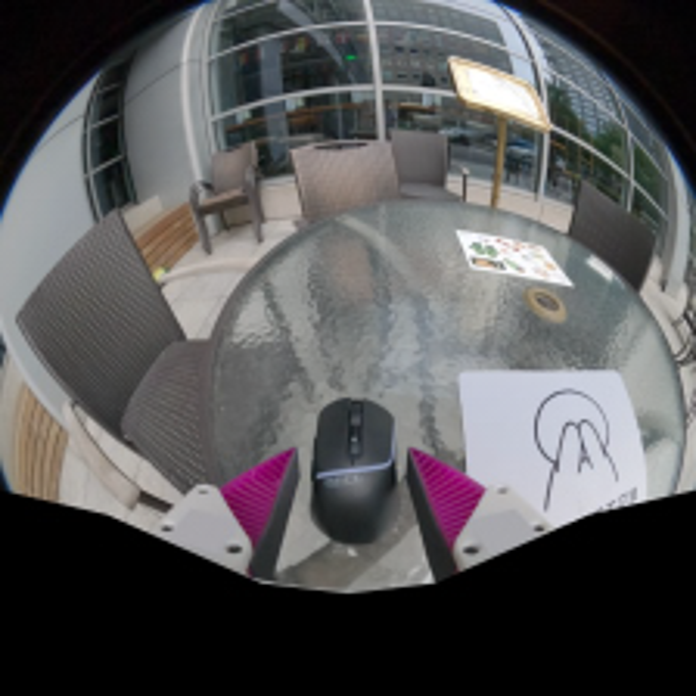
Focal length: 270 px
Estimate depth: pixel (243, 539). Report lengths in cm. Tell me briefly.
The depth of pixel (243, 539) is 6.4 centimeters.
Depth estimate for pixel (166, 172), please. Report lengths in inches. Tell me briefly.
The estimated depth of pixel (166, 172) from the camera is 77.9 inches.
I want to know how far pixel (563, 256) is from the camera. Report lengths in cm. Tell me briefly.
Looking through the camera, pixel (563, 256) is about 40.9 centimeters away.
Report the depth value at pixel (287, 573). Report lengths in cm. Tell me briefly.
From the viewpoint of this photo, pixel (287, 573) is 13.6 centimeters away.
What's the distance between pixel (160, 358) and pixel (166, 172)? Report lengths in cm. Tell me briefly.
Between pixel (160, 358) and pixel (166, 172), the distance is 269.3 centimeters.
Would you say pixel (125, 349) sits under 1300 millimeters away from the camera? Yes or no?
Yes
